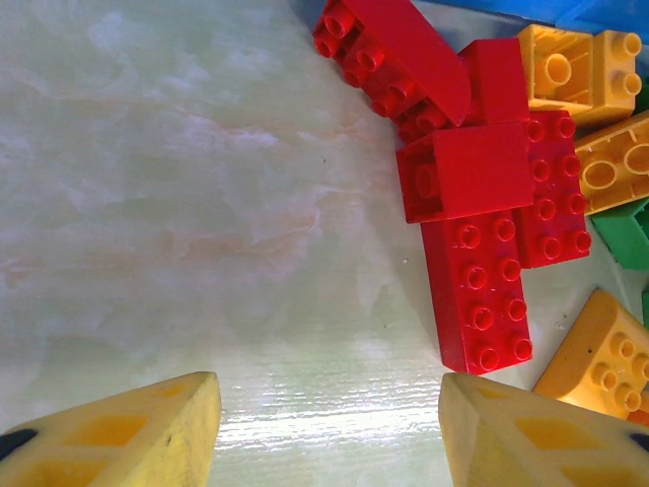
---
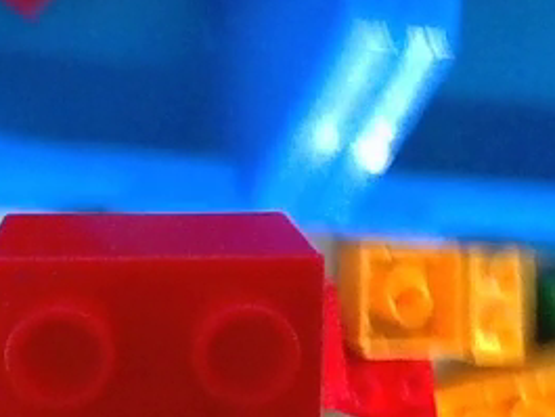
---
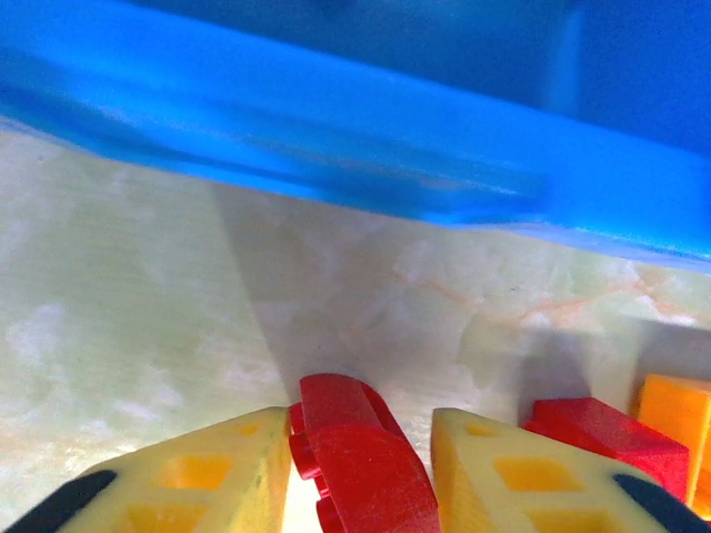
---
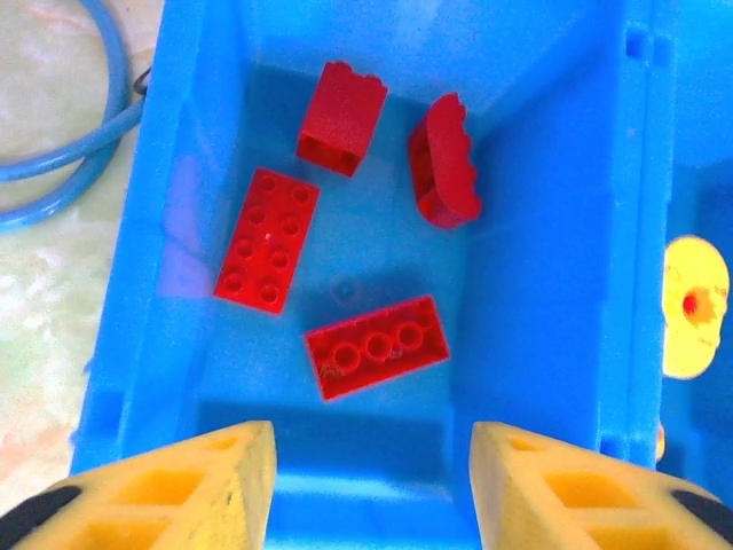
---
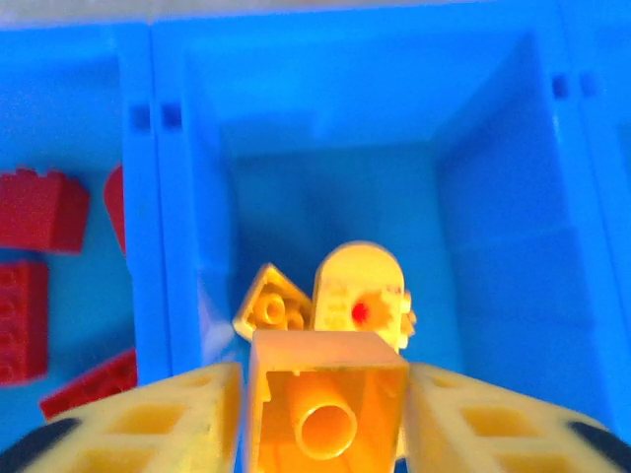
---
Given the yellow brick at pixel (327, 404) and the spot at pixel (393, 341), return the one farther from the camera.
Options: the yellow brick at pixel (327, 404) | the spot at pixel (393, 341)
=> the spot at pixel (393, 341)
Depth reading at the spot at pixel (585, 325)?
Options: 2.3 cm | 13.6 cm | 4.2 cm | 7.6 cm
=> 13.6 cm
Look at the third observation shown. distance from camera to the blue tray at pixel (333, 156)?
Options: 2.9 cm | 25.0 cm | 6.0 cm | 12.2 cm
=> 6.0 cm
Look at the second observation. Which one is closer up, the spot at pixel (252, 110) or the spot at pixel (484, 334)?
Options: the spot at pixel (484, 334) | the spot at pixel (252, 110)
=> the spot at pixel (252, 110)
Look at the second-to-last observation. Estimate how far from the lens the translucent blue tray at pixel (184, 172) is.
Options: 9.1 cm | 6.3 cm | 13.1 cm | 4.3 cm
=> 13.1 cm
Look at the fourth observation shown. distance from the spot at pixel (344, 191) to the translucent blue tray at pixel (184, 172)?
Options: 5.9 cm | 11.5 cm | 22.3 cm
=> 11.5 cm
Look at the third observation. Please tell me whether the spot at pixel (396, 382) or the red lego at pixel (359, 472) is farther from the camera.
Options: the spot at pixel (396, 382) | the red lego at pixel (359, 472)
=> the spot at pixel (396, 382)
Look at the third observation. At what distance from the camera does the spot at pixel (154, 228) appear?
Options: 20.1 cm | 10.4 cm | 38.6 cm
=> 10.4 cm
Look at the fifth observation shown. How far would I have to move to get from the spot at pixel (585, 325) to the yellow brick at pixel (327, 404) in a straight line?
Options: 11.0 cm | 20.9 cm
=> 11.0 cm
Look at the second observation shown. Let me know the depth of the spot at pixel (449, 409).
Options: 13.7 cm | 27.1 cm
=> 27.1 cm
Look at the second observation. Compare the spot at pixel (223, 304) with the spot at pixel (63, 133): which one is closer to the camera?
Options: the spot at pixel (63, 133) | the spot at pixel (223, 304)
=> the spot at pixel (223, 304)
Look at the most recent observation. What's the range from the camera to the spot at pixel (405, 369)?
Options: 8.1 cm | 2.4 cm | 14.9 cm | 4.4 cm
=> 8.1 cm
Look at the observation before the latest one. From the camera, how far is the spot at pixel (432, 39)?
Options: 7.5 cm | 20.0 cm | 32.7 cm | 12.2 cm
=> 20.0 cm
